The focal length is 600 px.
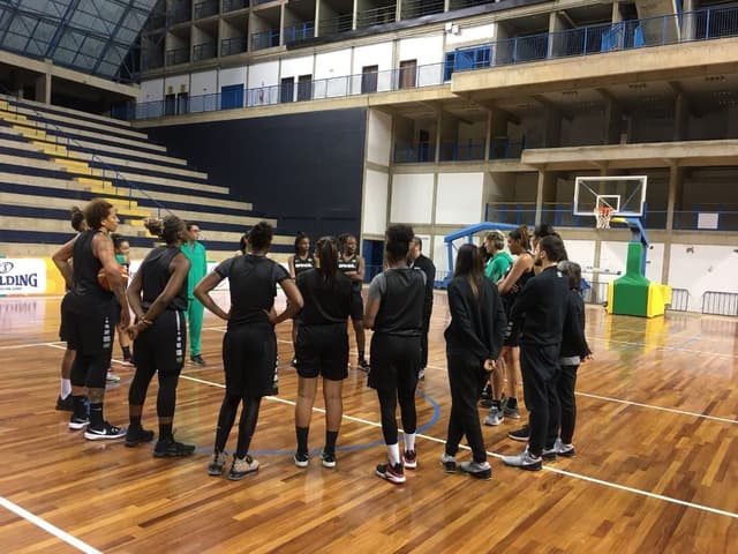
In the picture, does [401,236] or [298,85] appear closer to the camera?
[401,236]

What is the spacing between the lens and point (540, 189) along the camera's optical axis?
902 inches

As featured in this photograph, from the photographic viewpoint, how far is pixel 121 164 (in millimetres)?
24453

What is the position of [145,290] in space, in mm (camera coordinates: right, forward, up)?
(-1495, 4043, -89)

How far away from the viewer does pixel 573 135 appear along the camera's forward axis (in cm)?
2498

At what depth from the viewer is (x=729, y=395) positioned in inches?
283

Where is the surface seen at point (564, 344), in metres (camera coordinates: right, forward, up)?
(1.43, 4.43, -0.50)

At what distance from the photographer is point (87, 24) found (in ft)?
99.8

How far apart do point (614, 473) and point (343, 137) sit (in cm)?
2216

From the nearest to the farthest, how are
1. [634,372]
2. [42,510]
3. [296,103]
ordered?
[42,510] → [634,372] → [296,103]

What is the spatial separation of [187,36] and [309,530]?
3456cm

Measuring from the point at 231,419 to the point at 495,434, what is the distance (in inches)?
93.8

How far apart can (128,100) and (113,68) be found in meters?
1.86

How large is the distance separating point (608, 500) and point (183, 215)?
68.3 ft

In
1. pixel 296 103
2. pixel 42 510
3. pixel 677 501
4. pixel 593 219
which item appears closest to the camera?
pixel 42 510

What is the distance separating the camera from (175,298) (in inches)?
158

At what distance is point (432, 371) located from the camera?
7.75m

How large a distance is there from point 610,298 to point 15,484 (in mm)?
16954

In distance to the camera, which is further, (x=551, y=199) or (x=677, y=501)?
(x=551, y=199)

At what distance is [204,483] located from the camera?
3.70 metres

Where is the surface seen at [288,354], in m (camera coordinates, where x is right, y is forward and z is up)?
(-1.11, 8.36, -1.08)

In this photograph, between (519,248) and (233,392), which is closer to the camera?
(233,392)

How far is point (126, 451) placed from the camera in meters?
4.16
